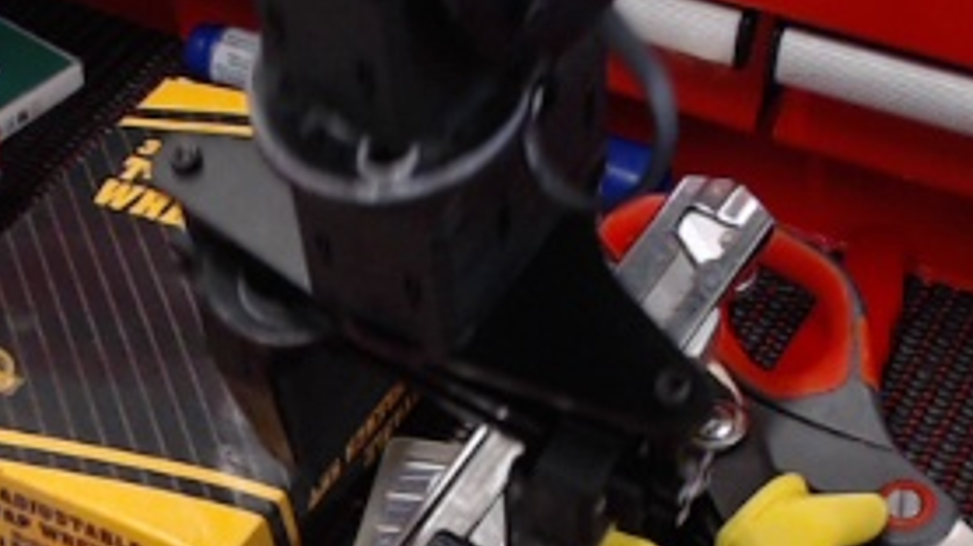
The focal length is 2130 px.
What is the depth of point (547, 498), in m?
0.332
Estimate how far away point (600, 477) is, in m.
0.323
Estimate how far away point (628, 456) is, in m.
0.328
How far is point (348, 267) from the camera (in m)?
0.319
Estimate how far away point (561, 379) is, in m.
0.316
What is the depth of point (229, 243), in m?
0.350
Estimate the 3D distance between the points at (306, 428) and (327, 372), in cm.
1.1
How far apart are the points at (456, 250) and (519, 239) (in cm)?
2.1
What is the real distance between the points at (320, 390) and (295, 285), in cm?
3.2
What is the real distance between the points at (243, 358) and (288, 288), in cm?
1.5
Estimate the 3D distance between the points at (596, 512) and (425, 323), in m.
0.041
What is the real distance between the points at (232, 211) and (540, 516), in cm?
6.9
